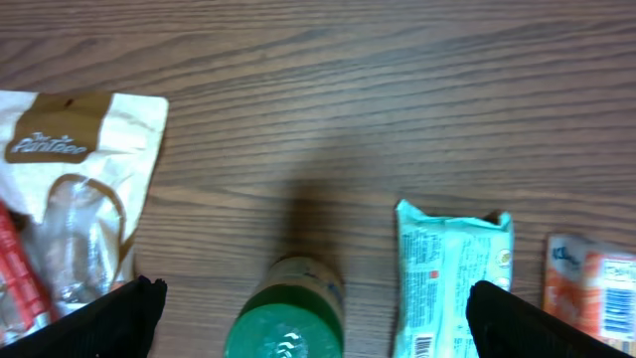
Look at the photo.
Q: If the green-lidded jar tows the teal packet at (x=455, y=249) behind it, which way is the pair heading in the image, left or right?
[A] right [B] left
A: B
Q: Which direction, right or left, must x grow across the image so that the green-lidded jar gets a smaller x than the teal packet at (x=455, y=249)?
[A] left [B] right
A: B
